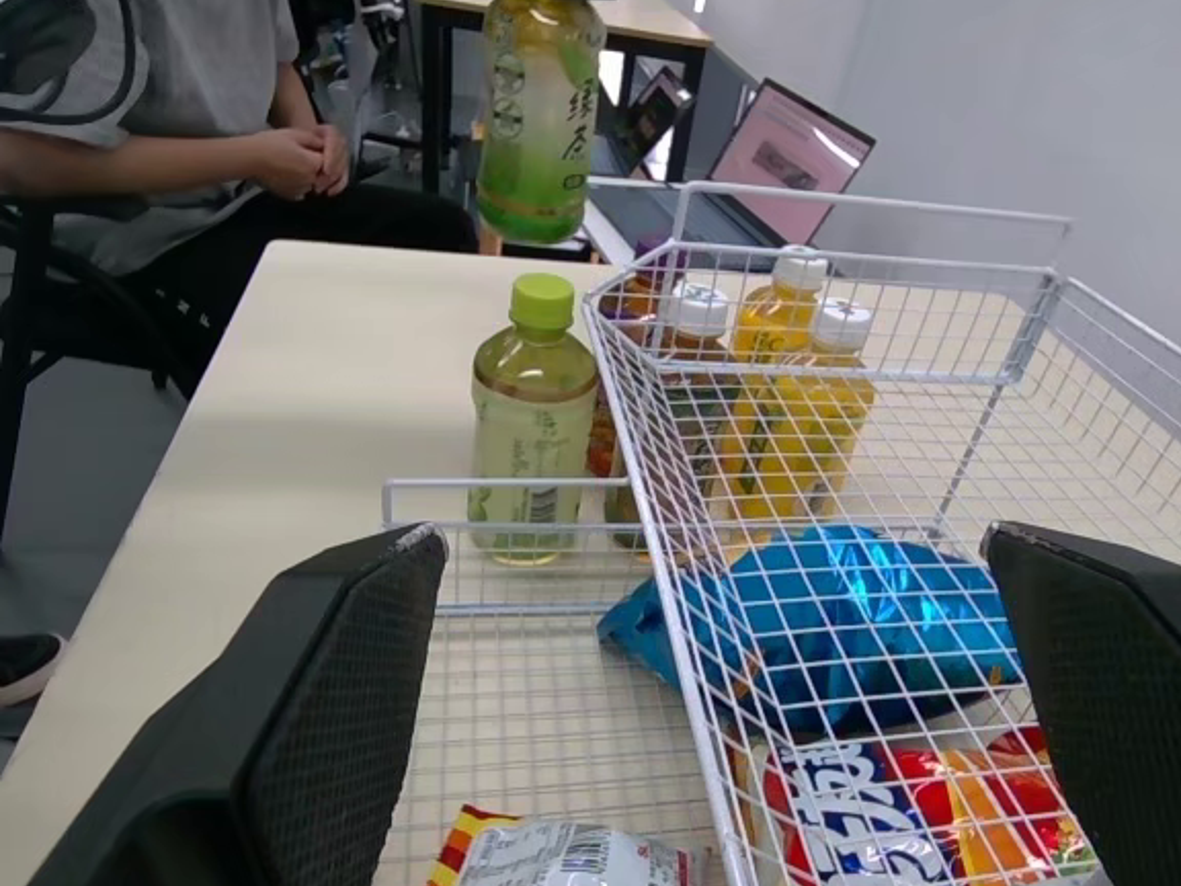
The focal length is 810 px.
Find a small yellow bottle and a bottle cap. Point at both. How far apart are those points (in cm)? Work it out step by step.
Small yellow bottle: pixel (794, 427), depth: about 41.4 cm
Bottle cap: pixel (544, 296), depth: about 36.6 cm
Gap across the image: about 13.5 cm
Depth gap = 41.4 - 36.6 = 4.8 cm
Straight-line distance = sqrt(gap across the image^2 + depth gap^2) = sqrt(13.5^2 + 4.8^2) = 14.3 cm
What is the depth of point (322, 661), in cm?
6.6
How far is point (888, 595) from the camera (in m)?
0.307
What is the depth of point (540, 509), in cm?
40.6
